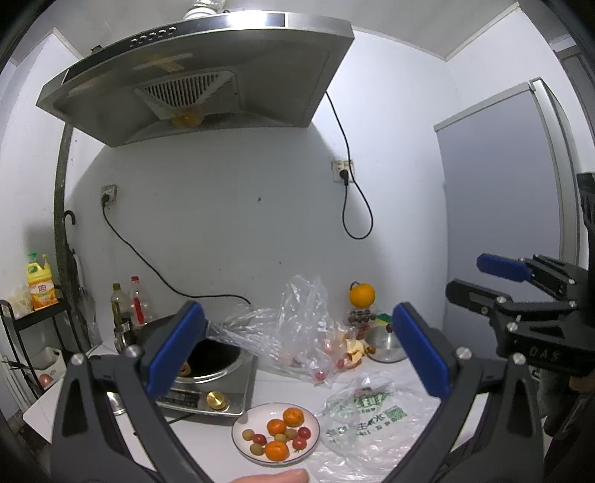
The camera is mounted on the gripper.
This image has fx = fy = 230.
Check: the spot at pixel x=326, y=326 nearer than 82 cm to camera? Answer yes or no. yes
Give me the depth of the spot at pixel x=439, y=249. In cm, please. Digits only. 94.6
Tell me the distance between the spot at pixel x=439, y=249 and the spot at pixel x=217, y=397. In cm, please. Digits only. 107.0
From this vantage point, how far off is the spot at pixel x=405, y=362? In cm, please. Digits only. 55.9
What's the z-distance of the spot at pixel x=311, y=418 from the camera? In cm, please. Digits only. 36.8
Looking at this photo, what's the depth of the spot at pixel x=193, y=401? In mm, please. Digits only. 364
